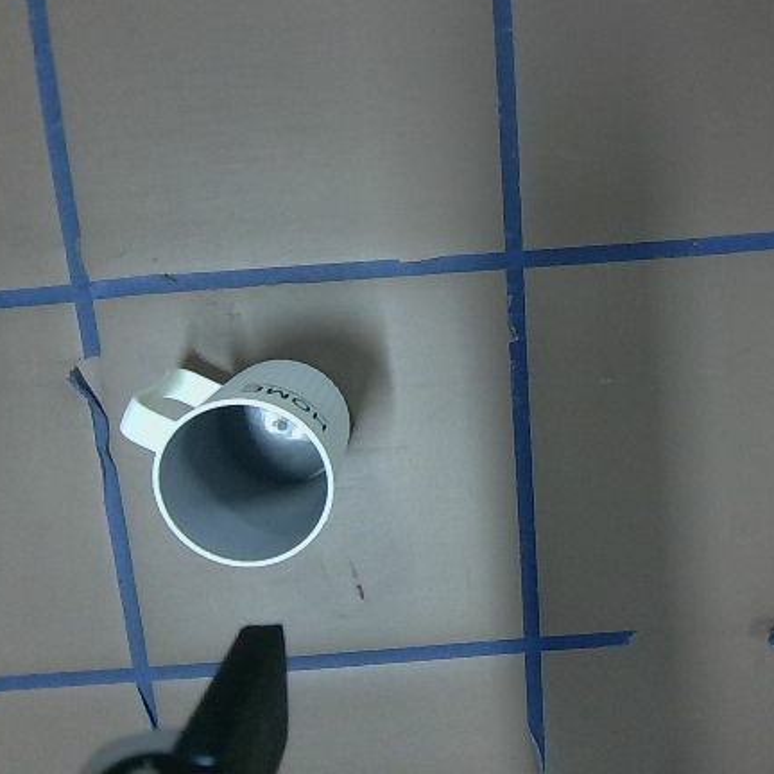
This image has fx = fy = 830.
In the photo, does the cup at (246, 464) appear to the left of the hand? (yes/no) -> yes
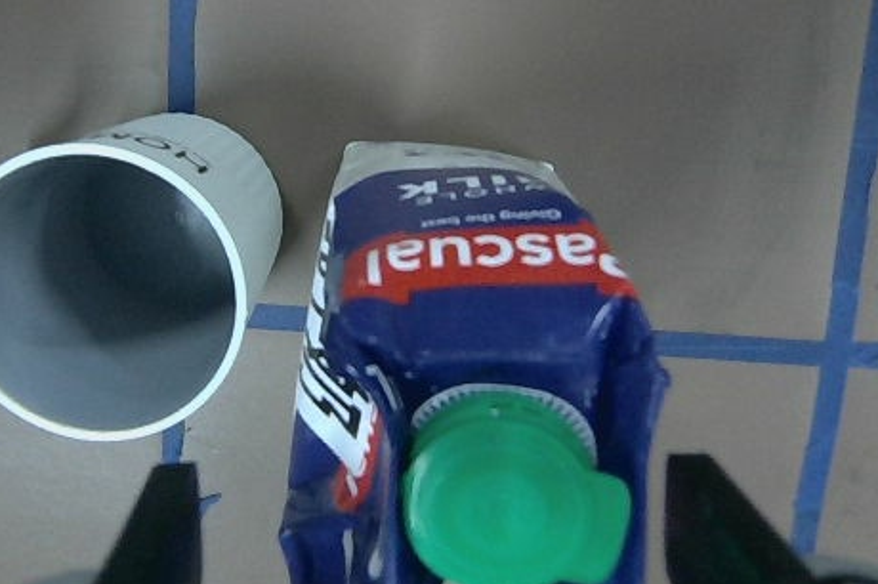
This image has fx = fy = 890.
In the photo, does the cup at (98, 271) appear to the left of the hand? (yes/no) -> yes
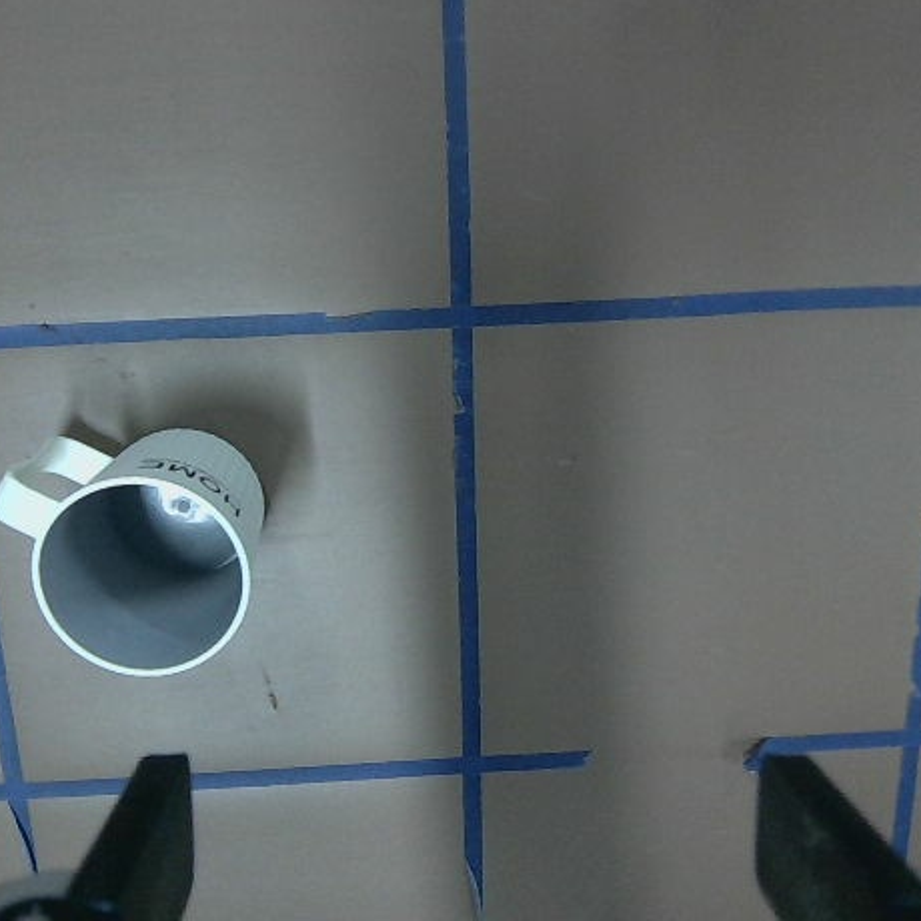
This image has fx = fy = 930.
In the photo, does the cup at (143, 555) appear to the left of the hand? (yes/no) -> yes
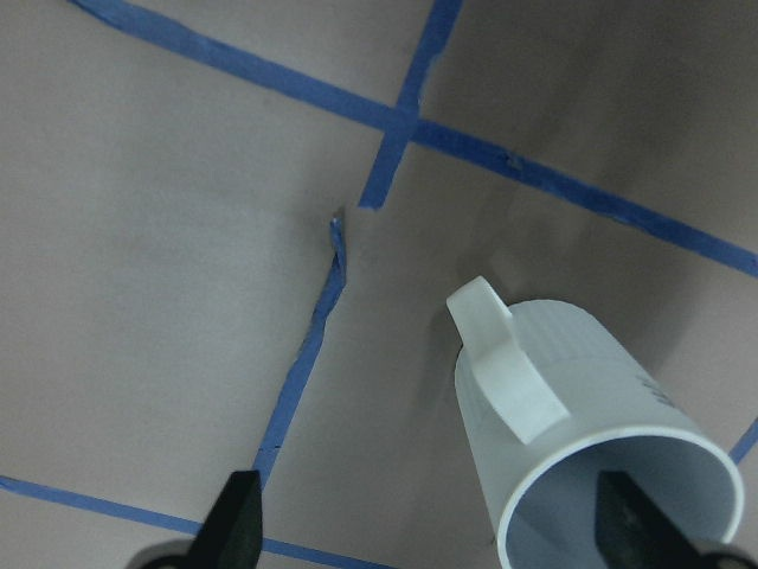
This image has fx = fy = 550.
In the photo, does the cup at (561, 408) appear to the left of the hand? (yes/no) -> no
